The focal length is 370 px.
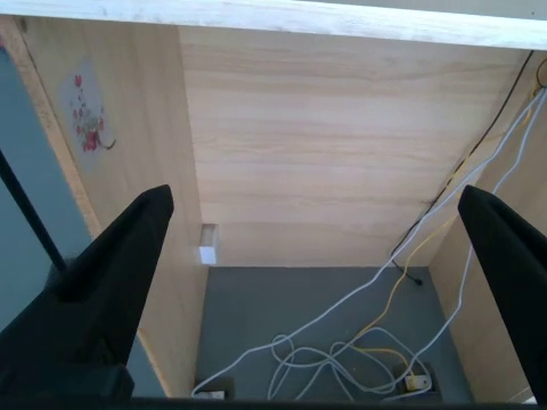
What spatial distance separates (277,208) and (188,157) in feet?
0.971

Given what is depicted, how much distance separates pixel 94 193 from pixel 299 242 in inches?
31.42

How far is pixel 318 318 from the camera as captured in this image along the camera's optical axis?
109.5 cm

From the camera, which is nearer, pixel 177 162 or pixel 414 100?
pixel 177 162

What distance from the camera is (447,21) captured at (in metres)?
0.226

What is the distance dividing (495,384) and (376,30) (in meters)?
0.993

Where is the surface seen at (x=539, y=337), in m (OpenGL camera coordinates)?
(0.062, -0.031, -0.088)

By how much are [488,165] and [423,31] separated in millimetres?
831

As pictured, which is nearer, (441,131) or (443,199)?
(441,131)

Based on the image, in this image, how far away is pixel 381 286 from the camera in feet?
3.820

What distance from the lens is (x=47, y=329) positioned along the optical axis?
79 mm

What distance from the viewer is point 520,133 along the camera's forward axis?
0.837 m

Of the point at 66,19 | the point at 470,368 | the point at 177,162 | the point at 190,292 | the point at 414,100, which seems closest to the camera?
the point at 66,19

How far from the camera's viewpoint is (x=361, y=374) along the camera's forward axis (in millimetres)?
1008

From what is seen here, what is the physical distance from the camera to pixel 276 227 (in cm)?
107.1

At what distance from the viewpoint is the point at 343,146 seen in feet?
2.919

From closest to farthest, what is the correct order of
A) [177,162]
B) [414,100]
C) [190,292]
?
[177,162]
[414,100]
[190,292]

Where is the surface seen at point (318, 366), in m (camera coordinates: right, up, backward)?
(0.120, -0.426, -1.015)

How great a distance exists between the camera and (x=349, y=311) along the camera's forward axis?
3.644ft

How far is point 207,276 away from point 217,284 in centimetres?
3.7

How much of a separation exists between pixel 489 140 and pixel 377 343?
0.598 meters

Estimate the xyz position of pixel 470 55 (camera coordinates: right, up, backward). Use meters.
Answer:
(0.386, 0.293, -0.756)

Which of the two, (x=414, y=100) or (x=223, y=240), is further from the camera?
(x=223, y=240)
